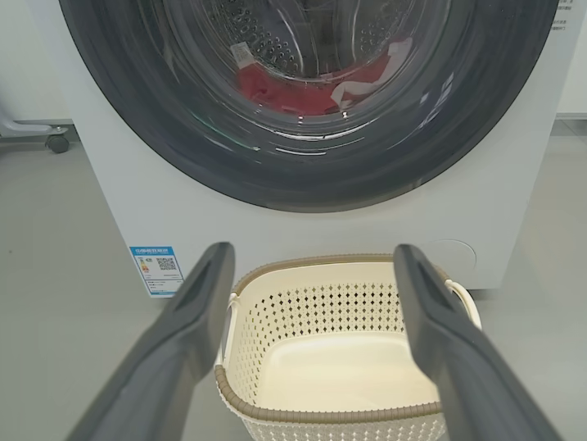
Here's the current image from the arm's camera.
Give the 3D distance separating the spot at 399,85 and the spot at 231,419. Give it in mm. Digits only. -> 458
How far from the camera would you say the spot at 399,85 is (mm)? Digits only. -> 446
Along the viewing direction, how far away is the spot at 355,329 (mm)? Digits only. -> 585
